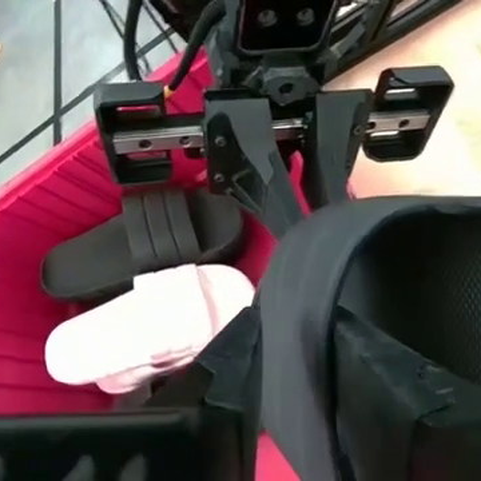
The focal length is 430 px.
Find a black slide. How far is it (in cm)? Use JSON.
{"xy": [177, 227], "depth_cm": 49.2}
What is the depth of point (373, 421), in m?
0.074
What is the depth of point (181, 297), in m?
0.459
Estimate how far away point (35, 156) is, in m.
2.646
